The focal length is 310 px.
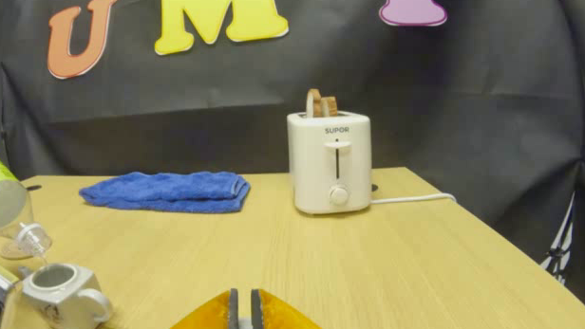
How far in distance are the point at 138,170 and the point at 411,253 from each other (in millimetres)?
714

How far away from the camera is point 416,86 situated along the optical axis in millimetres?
602

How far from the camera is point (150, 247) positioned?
0.37 meters

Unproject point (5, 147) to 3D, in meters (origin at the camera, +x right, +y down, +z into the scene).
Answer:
(-1.078, -0.072, 0.747)

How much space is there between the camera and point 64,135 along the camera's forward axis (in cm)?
74.8

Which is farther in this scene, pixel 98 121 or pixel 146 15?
pixel 98 121

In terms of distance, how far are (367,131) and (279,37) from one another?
0.35 meters

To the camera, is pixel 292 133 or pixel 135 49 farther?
pixel 135 49

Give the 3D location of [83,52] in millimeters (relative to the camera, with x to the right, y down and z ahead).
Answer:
(-623, -393, 692)

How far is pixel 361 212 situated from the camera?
47.1cm

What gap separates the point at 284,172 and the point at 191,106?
11.36 inches

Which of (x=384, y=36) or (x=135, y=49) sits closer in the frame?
(x=384, y=36)

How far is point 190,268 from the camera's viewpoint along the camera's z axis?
31.8 cm

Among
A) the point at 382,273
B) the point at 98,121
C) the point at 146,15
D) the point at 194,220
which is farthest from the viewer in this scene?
the point at 98,121

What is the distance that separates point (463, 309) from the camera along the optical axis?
0.677 feet

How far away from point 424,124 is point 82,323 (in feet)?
2.31

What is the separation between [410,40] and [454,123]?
226 millimetres

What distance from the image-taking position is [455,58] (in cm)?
55.4

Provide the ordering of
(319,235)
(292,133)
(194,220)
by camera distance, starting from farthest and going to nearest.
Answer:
1. (292,133)
2. (194,220)
3. (319,235)

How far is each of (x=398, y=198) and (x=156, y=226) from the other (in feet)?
1.35

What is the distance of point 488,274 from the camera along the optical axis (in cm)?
24.9

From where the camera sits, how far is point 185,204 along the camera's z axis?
0.51 metres

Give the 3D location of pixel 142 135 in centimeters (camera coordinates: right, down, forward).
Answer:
(-39.1, -8.8, 72.0)
